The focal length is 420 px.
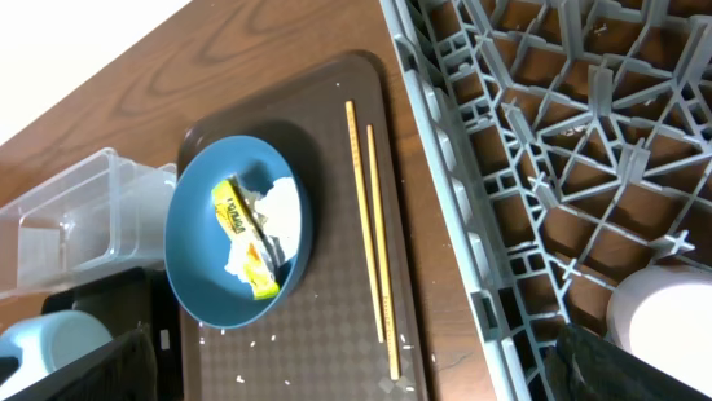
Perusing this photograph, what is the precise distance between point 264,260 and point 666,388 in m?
0.39

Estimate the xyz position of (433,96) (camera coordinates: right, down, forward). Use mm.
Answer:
(57, -77, 312)

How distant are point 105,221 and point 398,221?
48.1cm

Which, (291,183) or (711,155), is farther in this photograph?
(291,183)

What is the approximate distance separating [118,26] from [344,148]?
0.45 metres

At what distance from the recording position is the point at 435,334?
0.36 metres

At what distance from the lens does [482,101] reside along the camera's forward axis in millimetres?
355

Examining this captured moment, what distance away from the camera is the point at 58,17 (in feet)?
1.93

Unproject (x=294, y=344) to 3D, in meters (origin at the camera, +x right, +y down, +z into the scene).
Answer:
(-0.063, 0.149, 0.427)

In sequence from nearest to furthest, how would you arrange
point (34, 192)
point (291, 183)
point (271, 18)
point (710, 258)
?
point (710, 258) → point (291, 183) → point (271, 18) → point (34, 192)

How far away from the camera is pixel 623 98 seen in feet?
1.00

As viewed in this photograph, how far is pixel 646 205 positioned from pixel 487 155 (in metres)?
0.12

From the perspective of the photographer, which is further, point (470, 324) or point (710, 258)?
point (470, 324)

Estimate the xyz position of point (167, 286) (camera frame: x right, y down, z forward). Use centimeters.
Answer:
(-23.3, 10.7, 51.1)

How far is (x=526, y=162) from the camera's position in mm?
334

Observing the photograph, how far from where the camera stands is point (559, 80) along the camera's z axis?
0.33 meters

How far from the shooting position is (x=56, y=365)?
368 millimetres

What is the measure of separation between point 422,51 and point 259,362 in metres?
0.35

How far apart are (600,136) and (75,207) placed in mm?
692

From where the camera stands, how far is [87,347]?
402 mm

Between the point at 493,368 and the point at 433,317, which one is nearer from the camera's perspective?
the point at 493,368

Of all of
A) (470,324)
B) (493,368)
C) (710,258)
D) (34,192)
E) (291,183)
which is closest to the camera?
(493,368)

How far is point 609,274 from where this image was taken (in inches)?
11.80
